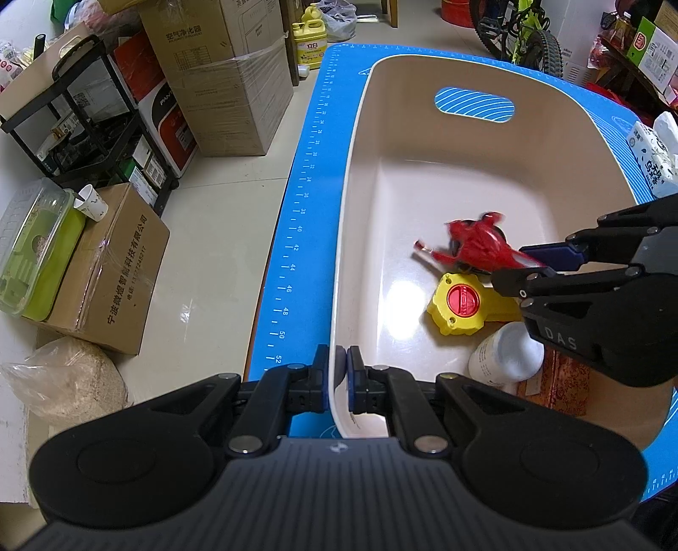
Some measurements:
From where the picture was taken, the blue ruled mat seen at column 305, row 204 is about 29.7 cm away.
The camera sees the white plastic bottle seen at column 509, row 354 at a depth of 17.0 cm.
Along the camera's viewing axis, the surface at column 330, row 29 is 126.7 cm out.
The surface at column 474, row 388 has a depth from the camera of 7.8 cm.
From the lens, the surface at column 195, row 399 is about 7.5 cm away.
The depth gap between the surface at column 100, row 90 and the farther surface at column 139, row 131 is 15.2 cm.
